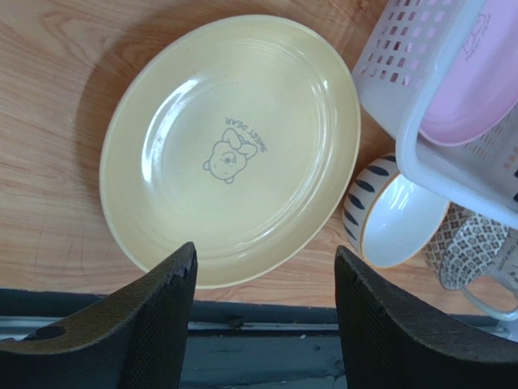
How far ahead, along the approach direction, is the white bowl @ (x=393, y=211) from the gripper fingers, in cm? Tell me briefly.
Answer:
Looking down the gripper's axis, the fingertips are behind the white bowl @ (x=393, y=211) by 17.2 centimeters.
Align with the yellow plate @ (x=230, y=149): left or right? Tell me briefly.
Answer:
The side of the gripper that the yellow plate @ (x=230, y=149) is on is the left.
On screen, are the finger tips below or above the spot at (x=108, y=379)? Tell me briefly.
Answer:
In the photo, the finger tips are above the spot at (x=108, y=379).
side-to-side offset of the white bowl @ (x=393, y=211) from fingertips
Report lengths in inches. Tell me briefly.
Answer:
Taken left-right from the claw, the white bowl @ (x=393, y=211) is located 4.7 inches right.
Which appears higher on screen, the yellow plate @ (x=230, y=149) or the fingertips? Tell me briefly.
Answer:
In the frame, the yellow plate @ (x=230, y=149) appears higher than the fingertips.
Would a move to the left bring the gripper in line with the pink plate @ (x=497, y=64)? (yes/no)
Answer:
no
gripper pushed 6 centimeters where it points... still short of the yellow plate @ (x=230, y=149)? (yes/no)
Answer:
yes
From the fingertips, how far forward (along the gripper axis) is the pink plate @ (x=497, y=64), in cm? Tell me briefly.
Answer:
The gripper's remaining advance to be level with the pink plate @ (x=497, y=64) is 30.2 centimeters.
